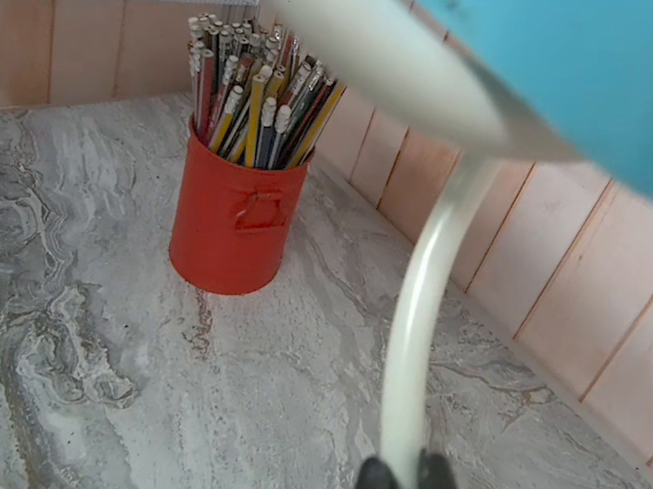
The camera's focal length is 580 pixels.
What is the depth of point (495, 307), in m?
0.596
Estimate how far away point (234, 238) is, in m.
0.440
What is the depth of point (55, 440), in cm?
33.5
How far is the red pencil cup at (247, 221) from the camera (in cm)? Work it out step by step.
Actual span ≈ 8.4 cm
Opposite edges: (178, 203), (288, 233)
Span in the image = √((288 - 178)² + (233 - 203)²) = 114 px
Distance from the camera = focal length · actual span / span in the image = 580 · 8.4 / 114 = 42.7 cm
